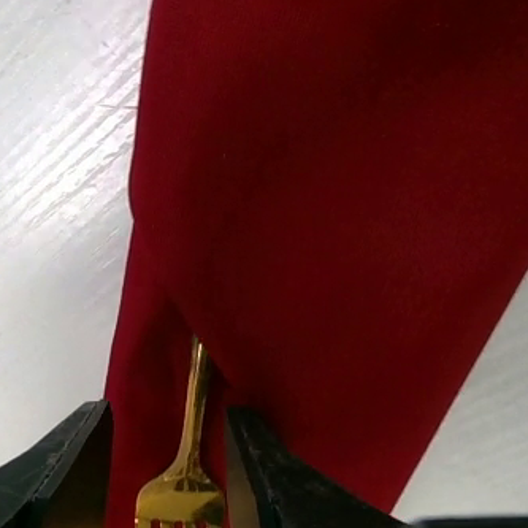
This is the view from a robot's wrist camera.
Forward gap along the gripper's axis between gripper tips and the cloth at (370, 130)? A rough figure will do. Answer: 28 millimetres from the fingertips.
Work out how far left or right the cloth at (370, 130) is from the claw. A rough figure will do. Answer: From here, 41 millimetres to the right.
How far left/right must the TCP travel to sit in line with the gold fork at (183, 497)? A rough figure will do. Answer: Approximately 4 millimetres to the right.
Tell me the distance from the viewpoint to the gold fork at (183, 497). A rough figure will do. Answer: That's 166 millimetres.
